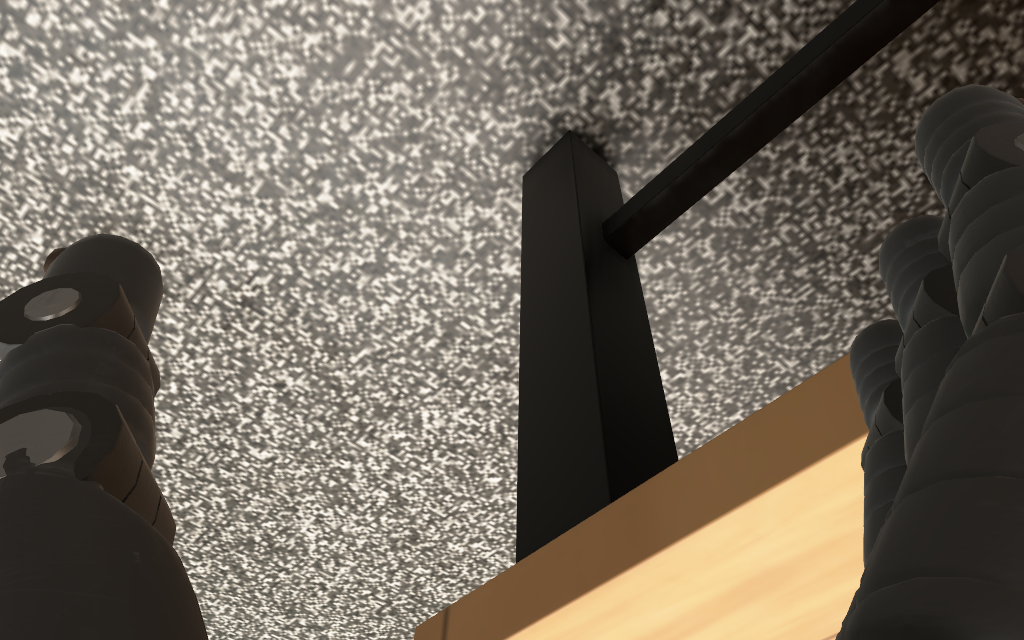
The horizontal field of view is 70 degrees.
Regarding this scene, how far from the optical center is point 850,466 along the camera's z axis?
0.339 m

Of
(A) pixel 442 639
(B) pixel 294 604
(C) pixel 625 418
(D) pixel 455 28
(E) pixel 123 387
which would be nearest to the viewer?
(E) pixel 123 387

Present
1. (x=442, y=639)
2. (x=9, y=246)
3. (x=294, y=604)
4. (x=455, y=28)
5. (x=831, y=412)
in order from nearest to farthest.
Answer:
(x=831, y=412) < (x=442, y=639) < (x=455, y=28) < (x=9, y=246) < (x=294, y=604)

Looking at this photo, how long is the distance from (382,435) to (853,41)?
3.433 feet

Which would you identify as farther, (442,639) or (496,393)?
(496,393)

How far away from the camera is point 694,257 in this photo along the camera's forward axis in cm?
116.4

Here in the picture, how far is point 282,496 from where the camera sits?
5.055 feet

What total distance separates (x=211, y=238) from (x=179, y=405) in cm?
39.8

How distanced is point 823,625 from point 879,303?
0.922 m

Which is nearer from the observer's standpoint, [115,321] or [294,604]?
[115,321]

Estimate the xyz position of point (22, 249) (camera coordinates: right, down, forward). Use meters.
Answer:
(-0.788, -0.114, 1.179)

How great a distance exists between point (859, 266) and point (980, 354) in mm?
1219

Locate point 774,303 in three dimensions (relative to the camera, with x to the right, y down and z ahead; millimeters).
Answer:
(436, -27, 1215)

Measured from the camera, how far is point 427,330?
4.147 feet

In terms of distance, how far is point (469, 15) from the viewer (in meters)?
0.948

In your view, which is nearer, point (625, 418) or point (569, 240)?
point (625, 418)

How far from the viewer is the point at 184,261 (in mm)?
1187

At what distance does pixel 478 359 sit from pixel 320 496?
514mm

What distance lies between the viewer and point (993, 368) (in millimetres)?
63

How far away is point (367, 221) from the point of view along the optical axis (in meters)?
1.136

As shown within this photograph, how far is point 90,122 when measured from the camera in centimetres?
104.7

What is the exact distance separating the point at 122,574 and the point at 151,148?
1141 millimetres

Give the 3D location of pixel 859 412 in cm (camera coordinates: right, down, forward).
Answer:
(16.0, 4.3, 33.7)
